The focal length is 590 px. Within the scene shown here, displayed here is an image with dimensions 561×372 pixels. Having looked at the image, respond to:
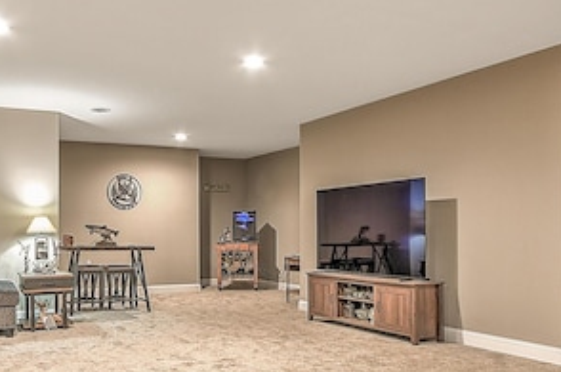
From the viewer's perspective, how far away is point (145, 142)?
926 cm

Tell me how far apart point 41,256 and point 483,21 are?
5.06 m

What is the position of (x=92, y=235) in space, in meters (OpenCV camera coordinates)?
(-3.01, 0.79, 9.03)

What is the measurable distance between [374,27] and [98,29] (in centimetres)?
193

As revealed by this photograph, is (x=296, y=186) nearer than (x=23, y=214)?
No

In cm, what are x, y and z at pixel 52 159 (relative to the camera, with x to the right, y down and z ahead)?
(-270, -32, 667)

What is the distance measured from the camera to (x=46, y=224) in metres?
6.39

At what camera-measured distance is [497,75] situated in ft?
17.6

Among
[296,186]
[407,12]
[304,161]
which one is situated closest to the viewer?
[407,12]

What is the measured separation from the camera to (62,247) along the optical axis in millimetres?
6495

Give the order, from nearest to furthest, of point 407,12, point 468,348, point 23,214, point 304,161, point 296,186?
point 407,12 < point 468,348 < point 23,214 < point 304,161 < point 296,186

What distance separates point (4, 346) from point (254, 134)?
16.2ft

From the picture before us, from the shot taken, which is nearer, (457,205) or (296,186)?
(457,205)

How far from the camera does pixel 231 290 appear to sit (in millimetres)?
9898

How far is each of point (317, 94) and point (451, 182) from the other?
5.23 feet

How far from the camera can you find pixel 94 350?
15.5ft

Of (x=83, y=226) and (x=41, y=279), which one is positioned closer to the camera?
(x=41, y=279)

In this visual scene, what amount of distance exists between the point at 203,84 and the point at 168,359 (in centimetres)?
268

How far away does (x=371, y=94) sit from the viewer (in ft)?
21.0

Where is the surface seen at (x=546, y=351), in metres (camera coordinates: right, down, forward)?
(1.99, 1.28, 4.81)

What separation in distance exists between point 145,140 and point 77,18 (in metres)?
5.33

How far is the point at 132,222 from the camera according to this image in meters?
9.51

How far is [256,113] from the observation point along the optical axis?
23.7 ft
